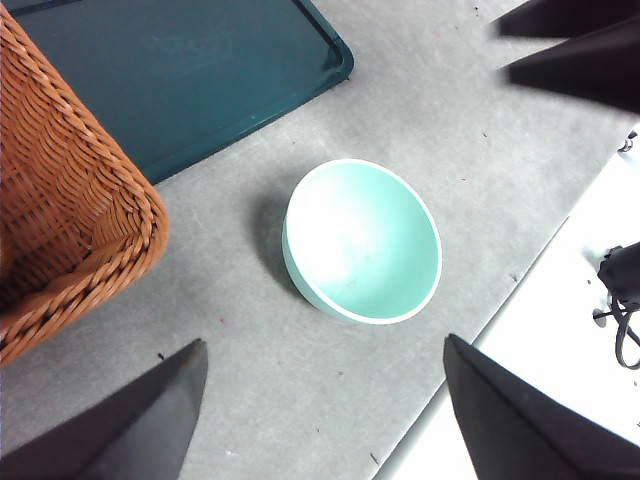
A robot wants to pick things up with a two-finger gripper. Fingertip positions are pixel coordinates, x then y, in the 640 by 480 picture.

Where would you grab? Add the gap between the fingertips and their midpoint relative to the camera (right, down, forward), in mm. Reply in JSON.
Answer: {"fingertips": [[291, 174], [318, 211]], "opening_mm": 34, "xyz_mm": [-17, -36, 344]}

